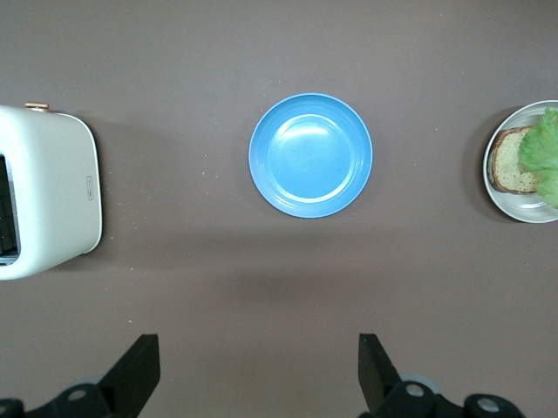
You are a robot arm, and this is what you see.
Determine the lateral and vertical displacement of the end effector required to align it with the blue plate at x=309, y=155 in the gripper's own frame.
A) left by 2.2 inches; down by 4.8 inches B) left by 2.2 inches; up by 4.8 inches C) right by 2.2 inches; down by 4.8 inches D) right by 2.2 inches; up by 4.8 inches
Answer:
D) right by 2.2 inches; up by 4.8 inches
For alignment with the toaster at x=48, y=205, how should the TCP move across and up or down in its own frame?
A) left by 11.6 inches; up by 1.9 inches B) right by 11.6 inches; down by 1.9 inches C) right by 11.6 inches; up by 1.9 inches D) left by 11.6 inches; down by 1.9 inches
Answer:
A) left by 11.6 inches; up by 1.9 inches
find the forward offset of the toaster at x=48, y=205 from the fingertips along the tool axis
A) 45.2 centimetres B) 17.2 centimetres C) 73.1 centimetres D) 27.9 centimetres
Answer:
D) 27.9 centimetres
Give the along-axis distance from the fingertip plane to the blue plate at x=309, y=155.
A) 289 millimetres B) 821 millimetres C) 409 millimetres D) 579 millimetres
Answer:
C) 409 millimetres
